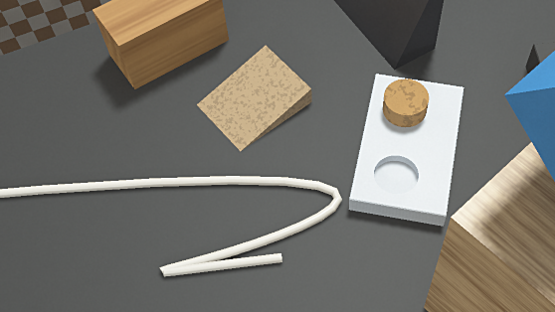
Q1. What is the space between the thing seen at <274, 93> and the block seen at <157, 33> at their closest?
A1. Approx. 0.03 m

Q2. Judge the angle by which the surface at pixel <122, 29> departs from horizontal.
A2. Approx. 0 deg

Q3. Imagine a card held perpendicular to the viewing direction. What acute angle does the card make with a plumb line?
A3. Approx. 58 deg

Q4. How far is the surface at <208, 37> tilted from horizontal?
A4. Approx. 90 deg

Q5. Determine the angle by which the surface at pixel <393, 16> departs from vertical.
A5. Approx. 21 deg

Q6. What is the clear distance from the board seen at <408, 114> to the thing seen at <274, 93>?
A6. Approx. 0.03 m

